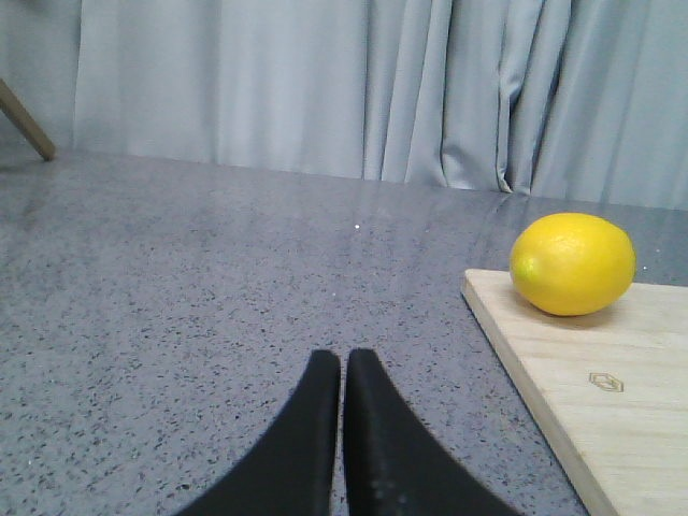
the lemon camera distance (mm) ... 309
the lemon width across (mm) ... 74
